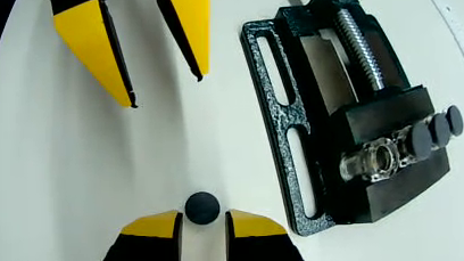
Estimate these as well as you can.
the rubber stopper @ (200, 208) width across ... 1.9 centimetres
